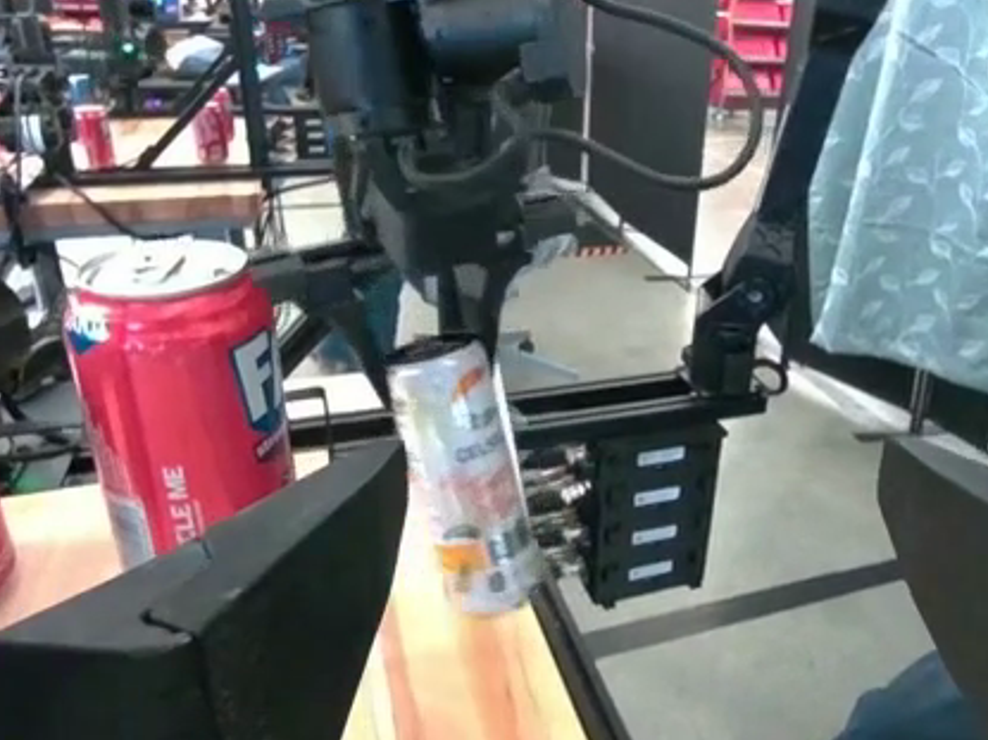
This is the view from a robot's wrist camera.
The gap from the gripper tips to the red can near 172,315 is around 193 mm.
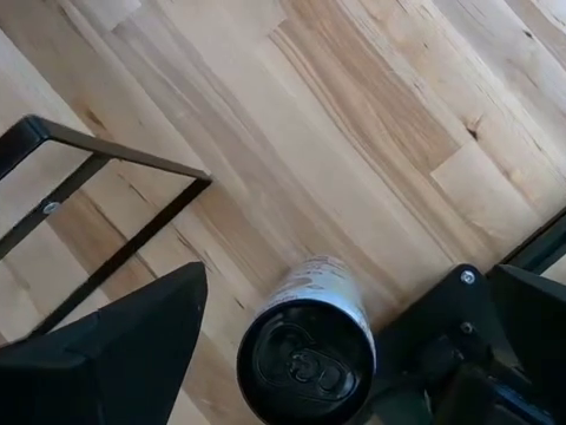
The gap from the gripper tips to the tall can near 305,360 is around 59 mm.
